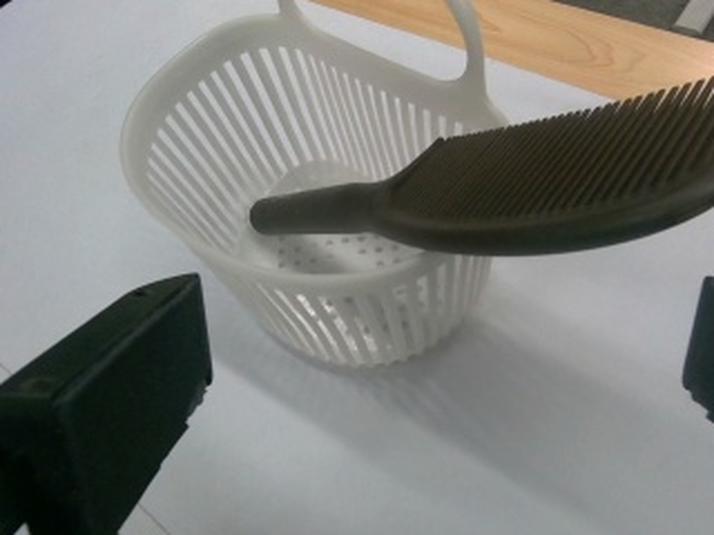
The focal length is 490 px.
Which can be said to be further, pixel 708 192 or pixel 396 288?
pixel 396 288

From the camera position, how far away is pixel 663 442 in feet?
0.579

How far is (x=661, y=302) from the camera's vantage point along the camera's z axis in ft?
0.665

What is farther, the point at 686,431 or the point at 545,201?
the point at 686,431

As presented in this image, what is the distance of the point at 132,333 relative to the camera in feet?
0.233

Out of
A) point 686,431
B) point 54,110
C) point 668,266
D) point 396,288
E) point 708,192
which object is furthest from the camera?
point 54,110

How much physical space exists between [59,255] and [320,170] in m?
0.154

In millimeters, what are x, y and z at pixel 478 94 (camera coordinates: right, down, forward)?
(39, -55, 150)

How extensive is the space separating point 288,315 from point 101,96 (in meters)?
0.267

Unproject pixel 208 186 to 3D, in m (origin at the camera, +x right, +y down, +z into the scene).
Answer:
(-0.066, -0.037, 0.226)

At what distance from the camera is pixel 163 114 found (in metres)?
0.195

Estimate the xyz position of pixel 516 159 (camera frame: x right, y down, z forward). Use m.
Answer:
(0.041, -0.028, 0.122)

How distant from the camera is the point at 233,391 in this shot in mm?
223

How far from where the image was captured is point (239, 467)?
8.11 inches

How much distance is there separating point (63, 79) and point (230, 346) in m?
0.265

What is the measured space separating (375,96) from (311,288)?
89 millimetres

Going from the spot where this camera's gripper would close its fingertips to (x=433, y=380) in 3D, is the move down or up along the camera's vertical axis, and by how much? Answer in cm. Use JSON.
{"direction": "down", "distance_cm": 4.2}

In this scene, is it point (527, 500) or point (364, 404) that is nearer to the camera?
point (527, 500)

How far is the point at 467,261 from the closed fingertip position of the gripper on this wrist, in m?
0.049

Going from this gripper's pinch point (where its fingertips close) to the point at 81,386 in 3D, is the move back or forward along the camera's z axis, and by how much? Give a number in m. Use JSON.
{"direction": "back", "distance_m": 0.050}

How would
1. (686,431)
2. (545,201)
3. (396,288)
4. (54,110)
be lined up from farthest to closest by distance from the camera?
(54,110)
(686,431)
(396,288)
(545,201)

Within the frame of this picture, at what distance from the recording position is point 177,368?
0.269 feet

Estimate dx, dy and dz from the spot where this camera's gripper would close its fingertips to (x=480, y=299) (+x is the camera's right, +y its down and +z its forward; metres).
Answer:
(0.038, 0.009, 0.108)

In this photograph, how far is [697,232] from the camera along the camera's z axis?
0.703 feet

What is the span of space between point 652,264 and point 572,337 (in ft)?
0.177

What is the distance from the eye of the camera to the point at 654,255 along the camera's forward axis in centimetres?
21.3

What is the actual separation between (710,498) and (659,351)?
0.186 ft
